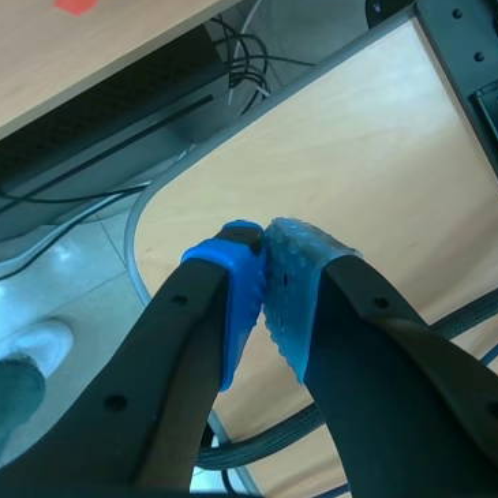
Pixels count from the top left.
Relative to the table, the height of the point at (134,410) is twenty-nine centimetres.
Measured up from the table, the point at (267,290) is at twenty-two centimetres.
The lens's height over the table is thirty-five centimetres.
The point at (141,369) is twenty-eight centimetres above the table.
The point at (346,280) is twenty-five centimetres above the table.
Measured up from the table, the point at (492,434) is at twenty-nine centimetres.
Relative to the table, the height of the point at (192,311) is twenty-six centimetres.
